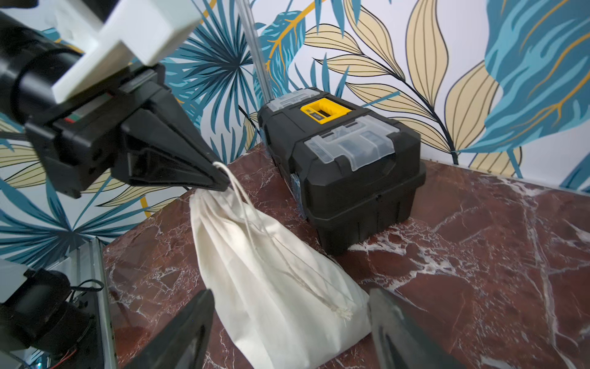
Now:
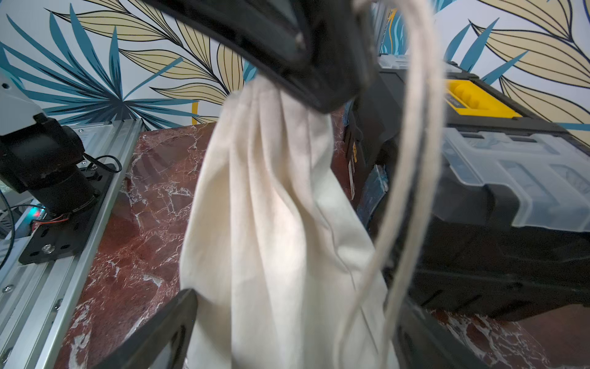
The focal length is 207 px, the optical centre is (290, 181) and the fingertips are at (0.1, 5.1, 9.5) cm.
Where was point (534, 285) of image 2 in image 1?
[385, 192]
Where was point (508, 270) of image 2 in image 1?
[373, 191]
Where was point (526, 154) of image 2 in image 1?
[352, 133]
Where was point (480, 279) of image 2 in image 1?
[362, 204]
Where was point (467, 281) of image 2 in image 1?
[359, 209]
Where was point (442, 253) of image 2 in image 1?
[338, 201]
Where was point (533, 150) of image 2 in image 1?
[355, 129]
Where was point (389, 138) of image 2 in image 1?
[289, 155]
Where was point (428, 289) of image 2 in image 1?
[353, 226]
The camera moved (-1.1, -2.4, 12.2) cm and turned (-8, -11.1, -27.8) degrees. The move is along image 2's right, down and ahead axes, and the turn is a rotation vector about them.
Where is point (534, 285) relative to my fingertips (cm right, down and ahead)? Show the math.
In image 1: (385, 192)
Lens distortion: small
Corrected for the turn = (385, 192) rotated by (8, 11.1, 27.8) degrees = (424, 221)
Parallax in x = 424 - 534 = -110 px
Pixels from centre = 424 - 290 = 134 px
Depth = (focal length × move right - pixels from centre × move ahead) / parallax = (207 × (-1.1) - 134 × 12.2) / (-110) = (-227.7 - 1634.8) / (-110) = -1862.5 / (-110) = 16.9 cm
Right of the camera ≈ 20.0 cm
Down from the camera ≈ 8.0 cm
Offset = (right, down, depth) - fingertips = (20.0, 8.0, 16.9) - (0.1, 5.1, 9.5) = (19.9, 2.9, 7.4) cm
Between the fingers? no
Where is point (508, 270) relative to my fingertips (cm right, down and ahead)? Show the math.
In image 1: (373, 191)
Lens distortion: small
Corrected for the turn = (373, 191) rotated by (8, 11.1, 27.8) degrees = (412, 214)
Parallax in x = 412 - 508 = -96 px
Pixels from centre = 412 - 290 = 122 px
Depth = (focal length × move right - pixels from centre × move ahead) / parallax = (207 × (-1.1) - 122 × 12.2) / (-96) = (-227.7 - 1488.4) / (-96) = -1716.1 / (-96) = 17.9 cm
Right of the camera ≈ 18.9 cm
Down from the camera ≈ 7.2 cm
Offset = (right, down, depth) - fingertips = (18.9, 7.2, 17.9) - (0.1, 5.1, 9.5) = (18.8, 2.1, 8.4) cm
Between the fingers? no
